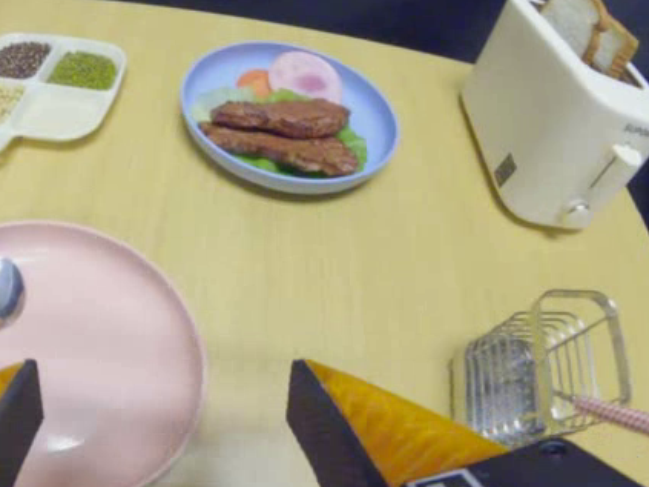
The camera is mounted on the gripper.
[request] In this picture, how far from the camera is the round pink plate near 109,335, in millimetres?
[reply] Somewhere near 278 millimetres.
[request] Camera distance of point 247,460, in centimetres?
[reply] The depth is 26.8 centimetres.
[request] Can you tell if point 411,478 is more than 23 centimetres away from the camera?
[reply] No.
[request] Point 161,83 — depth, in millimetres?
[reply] That's 437 millimetres.
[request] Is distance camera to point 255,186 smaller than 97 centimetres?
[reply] Yes.
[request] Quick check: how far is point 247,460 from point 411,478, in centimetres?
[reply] About 20.5 centimetres.
